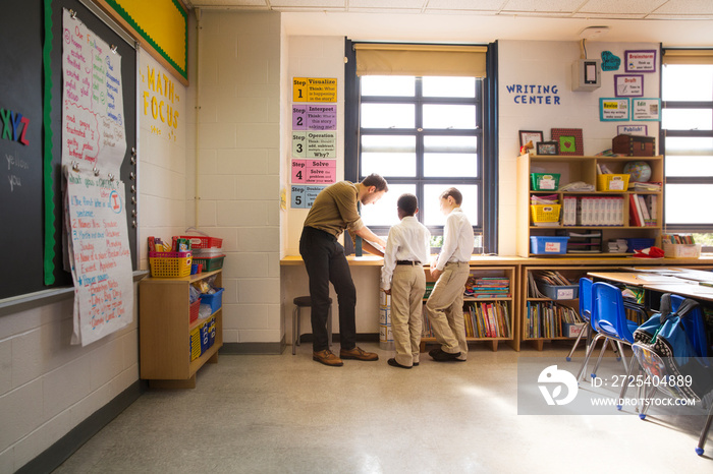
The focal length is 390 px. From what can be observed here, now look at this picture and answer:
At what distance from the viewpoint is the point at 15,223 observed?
1623mm

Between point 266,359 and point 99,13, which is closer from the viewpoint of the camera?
point 99,13

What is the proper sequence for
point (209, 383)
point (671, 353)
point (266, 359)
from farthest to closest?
point (266, 359)
point (209, 383)
point (671, 353)

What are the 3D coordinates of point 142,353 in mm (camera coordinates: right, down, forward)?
(-1458, 793, 2641)

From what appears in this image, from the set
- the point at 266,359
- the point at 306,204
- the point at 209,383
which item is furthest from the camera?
the point at 306,204

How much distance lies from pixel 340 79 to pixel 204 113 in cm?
140

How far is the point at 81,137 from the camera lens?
203cm

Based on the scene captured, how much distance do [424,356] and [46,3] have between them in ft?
11.3

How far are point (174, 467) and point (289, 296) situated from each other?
2.17 meters

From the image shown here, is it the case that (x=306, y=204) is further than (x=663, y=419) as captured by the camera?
Yes

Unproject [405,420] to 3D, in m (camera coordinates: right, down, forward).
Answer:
(0.29, 1.08, 2.28)

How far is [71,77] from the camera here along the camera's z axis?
1962 mm

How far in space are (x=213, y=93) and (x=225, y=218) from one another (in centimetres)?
113

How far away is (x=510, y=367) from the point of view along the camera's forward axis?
3.20 m

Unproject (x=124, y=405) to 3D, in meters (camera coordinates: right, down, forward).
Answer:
(-1.46, 1.06, 2.44)

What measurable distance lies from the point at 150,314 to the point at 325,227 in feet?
4.74

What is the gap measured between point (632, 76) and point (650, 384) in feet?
10.8

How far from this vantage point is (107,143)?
2.24 metres

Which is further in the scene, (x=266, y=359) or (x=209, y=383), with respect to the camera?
(x=266, y=359)

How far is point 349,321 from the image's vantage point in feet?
11.3

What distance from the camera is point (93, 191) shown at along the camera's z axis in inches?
82.1

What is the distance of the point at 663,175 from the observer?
392 cm

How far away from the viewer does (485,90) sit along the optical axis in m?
4.22
